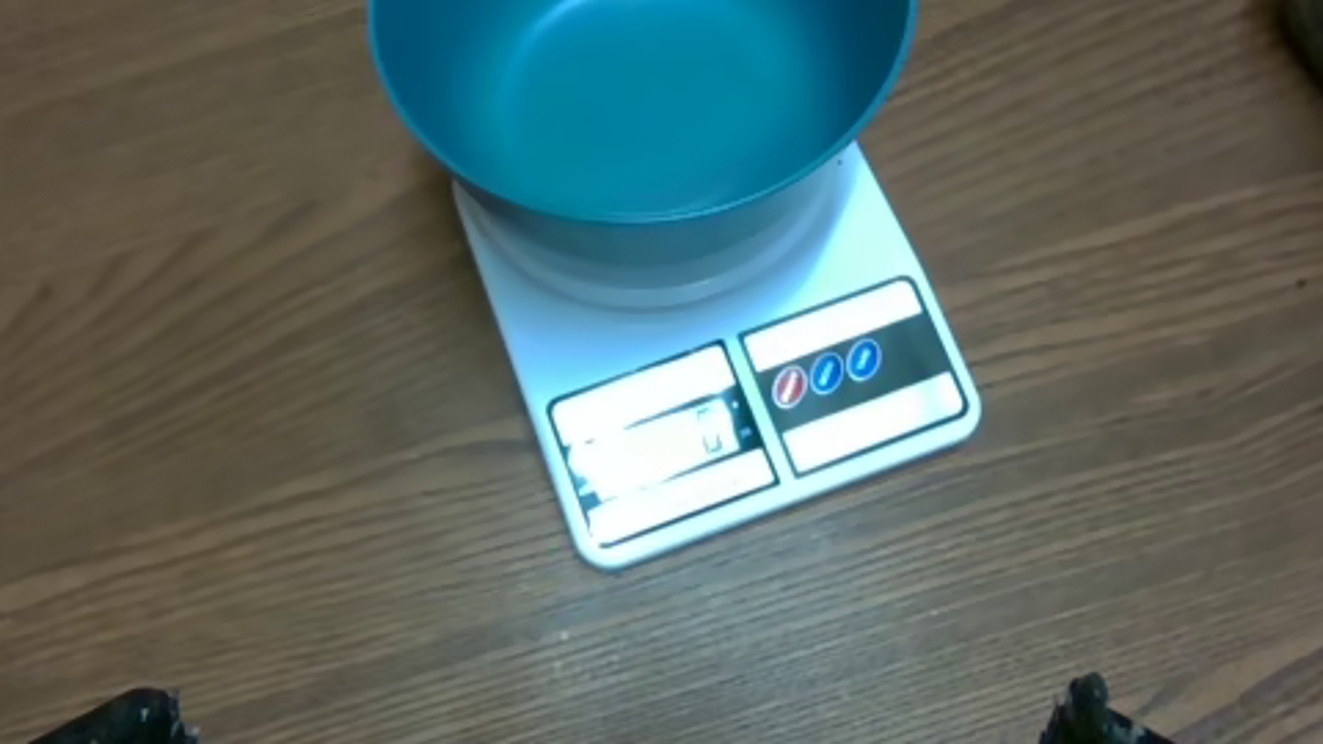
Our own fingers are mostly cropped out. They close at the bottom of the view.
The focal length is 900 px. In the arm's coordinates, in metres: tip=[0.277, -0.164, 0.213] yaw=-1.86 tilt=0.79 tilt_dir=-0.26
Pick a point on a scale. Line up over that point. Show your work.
Scale: at (742, 370)
Going straight down, the gripper lands at: (641, 737)
Offset right in the picture ≈ 0.036 m
Offset up in the picture ≈ 0.123 m
Picture right, in the arm's axes = (cos(yaw), sin(yaw)) = (cos(-1.86), sin(-1.86)) = (-0.285, -0.958)
Picture up, in the arm's axes = (-sin(yaw), cos(yaw)) = (0.958, -0.285)
Move = offset right × picture right + offset up × picture up = 0.036 × (-0.285, -0.958) + 0.123 × (0.958, -0.285) = (0.108, -0.070) m
New position = tip + move = (0.277, -0.164) + (0.108, -0.070) = (0.385, -0.234) m
Length of the move = √(0.108² + (-0.070)²) = 0.129 m
Lined up before moving (within 0.02 m)? 0.129 ≥ 0.02, so no
